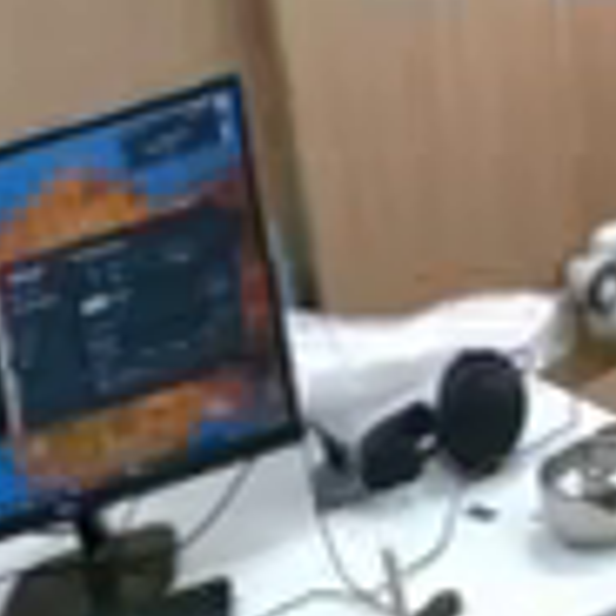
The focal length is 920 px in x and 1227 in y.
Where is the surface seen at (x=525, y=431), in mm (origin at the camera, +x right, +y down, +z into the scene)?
(270, 115, 1141)

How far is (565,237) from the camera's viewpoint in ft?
9.06

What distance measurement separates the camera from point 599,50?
9.761 feet

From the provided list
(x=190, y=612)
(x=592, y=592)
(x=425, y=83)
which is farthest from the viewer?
(x=425, y=83)

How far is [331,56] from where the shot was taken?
2.54m

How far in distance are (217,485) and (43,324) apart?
0.33 meters

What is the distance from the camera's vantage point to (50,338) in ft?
3.42

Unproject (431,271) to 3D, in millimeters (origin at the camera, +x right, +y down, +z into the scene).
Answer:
(357, -82, 2650)

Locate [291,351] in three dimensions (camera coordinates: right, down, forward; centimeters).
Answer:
(-1.9, 3.7, 105.9)

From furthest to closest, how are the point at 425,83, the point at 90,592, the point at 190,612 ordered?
1. the point at 425,83
2. the point at 90,592
3. the point at 190,612

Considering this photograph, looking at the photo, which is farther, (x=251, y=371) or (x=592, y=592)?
(x=251, y=371)

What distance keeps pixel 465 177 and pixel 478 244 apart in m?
0.15

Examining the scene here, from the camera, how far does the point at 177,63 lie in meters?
2.71

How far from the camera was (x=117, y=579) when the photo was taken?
41.49 inches

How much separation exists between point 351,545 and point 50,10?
1983mm

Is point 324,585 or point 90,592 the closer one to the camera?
point 324,585

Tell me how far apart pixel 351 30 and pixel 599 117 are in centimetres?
95.6

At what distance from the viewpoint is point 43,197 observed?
3.427 ft

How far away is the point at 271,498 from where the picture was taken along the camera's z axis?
1.19 metres

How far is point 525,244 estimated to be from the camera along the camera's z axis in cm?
272.7

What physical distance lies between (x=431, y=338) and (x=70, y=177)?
0.47 metres

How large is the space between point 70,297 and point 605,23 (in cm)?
240.0

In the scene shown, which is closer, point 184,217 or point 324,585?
point 324,585
